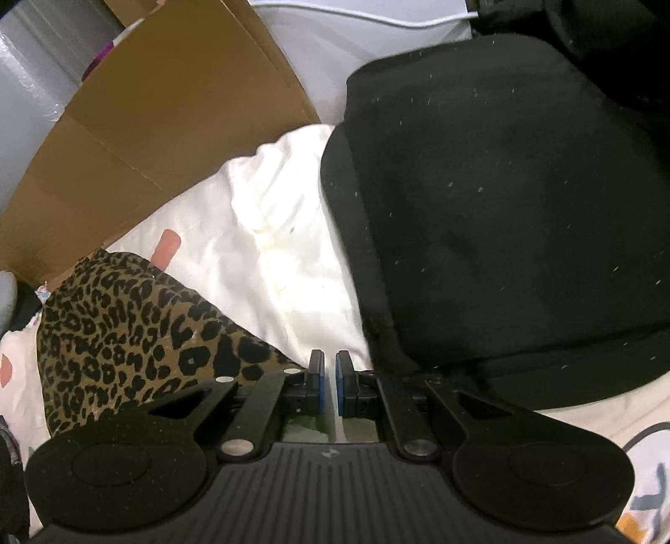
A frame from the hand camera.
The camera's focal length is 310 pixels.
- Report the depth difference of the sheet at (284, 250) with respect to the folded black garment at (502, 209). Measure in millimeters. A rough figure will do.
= 73
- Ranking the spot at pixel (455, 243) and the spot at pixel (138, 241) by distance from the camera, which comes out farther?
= spot at pixel (138, 241)
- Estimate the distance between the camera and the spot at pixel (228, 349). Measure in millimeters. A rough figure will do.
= 177
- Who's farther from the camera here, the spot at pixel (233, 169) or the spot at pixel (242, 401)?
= spot at pixel (233, 169)
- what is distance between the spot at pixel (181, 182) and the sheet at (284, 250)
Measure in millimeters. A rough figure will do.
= 237
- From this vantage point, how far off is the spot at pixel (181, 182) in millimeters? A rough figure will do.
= 353
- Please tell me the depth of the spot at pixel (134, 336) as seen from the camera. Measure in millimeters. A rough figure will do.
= 224
